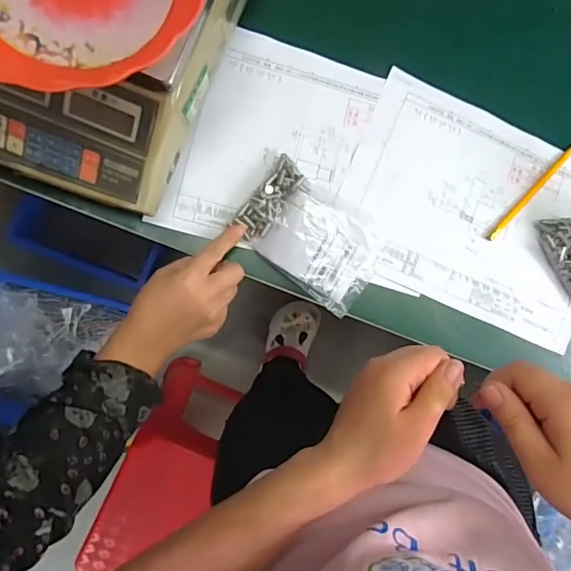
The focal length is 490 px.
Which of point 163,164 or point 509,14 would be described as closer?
point 163,164

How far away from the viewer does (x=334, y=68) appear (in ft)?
1.657

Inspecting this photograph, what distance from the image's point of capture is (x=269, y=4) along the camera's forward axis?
519 millimetres

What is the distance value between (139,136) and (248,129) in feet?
0.381

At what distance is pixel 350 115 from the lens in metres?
0.505

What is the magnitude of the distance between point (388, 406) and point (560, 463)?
10.3cm

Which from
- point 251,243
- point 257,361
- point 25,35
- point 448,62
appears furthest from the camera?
point 257,361

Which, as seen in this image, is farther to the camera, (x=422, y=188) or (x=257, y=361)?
(x=257, y=361)

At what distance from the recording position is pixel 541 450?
0.272 m

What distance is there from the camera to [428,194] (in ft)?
1.655

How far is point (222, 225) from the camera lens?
0.497 m

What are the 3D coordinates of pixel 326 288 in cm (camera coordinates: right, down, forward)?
(4.1, 0.3, 47.3)

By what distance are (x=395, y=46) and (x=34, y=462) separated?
543 millimetres

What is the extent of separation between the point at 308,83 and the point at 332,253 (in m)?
0.181

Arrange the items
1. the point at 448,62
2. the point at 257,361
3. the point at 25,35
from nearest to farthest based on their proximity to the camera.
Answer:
the point at 25,35 → the point at 448,62 → the point at 257,361

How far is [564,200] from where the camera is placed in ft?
1.675

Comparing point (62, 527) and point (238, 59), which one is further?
point (238, 59)

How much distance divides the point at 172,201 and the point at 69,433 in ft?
0.753

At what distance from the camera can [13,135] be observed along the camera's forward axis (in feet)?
1.446

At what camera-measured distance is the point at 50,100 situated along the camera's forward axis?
0.426 meters

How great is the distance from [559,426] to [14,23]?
46.2 cm

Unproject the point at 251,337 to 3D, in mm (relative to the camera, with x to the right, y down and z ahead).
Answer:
(-81, 126, 1195)

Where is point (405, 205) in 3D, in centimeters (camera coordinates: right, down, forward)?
(12.6, -8.4, 50.1)
